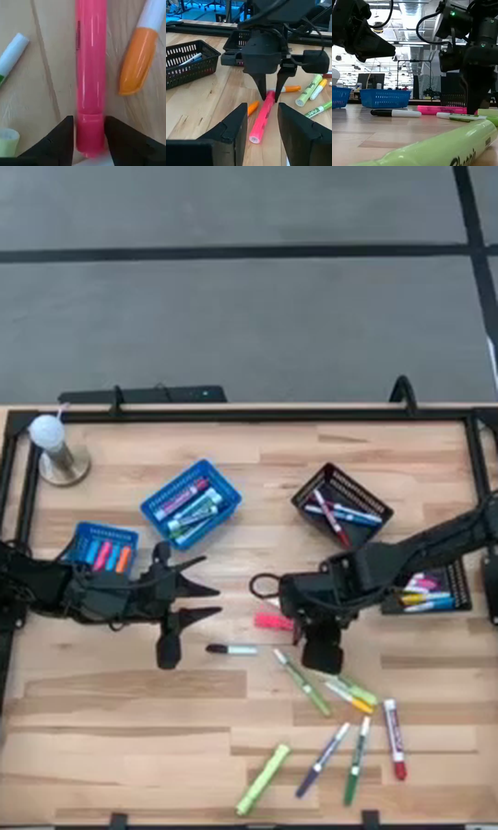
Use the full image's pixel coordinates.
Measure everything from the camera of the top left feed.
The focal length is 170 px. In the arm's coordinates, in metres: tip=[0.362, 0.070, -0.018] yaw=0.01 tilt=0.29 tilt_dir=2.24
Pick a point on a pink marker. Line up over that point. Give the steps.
Pink marker: pixel (90, 76)
Where the gripper would land: (90, 120)
Offset right in the picture ~ 0.000 m
Offset up in the picture ~ 0.030 m
Picture right, in the arm's axes = (cos(yaw), sin(yaw)) = (cos(0.01), sin(0.01)) = (1.000, 0.010)
Picture up, in the arm's axes = (-sin(yaw), cos(yaw)) = (-0.010, 1.000)
Move = offset right * picture right + offset up * picture up = 0.000 * (1.000, 0.010) + 0.030 * (-0.010, 1.000) = (0.000, 0.030) m
Goal = tip + move = (0.362, 0.070) + (0.000, 0.030) = (0.362, 0.100) m
Length of the move = sqrt(0.000**2 + 0.030**2) = 0.030 m
Lined up already (within 0.02 m)? 0.030 >= 0.02, so no
